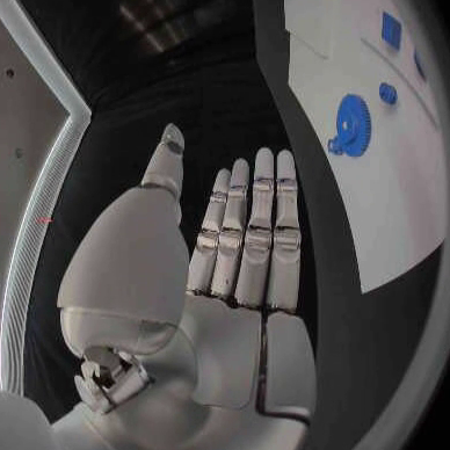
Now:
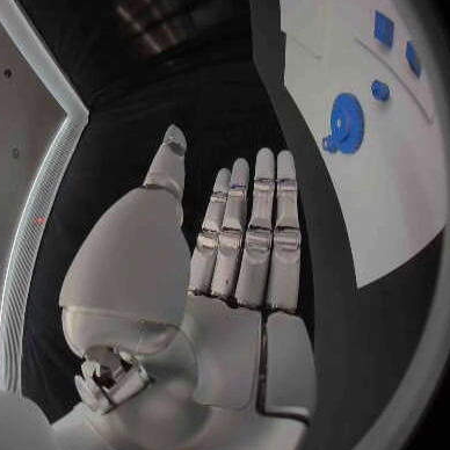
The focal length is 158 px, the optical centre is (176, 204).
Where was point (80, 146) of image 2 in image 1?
[82, 146]
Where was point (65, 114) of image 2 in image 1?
[68, 113]
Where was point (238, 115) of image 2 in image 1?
[241, 115]
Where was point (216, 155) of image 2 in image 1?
[215, 155]
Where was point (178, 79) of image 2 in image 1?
[180, 79]
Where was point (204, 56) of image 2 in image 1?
[206, 55]
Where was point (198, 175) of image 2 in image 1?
[201, 176]
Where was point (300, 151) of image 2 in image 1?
[305, 152]
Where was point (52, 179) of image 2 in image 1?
[54, 179]
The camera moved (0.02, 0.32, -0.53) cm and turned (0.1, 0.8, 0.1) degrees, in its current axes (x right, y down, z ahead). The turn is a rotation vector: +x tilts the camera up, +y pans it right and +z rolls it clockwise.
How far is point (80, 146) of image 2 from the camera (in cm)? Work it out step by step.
Match in image 1: (82, 146)
Lens distortion: too large to triangulate
Depth by eye: about 149.4 cm
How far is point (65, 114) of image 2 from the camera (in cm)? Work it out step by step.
Match in image 1: (68, 113)
Lens distortion: too large to triangulate
Depth by eye: about 154.3 cm
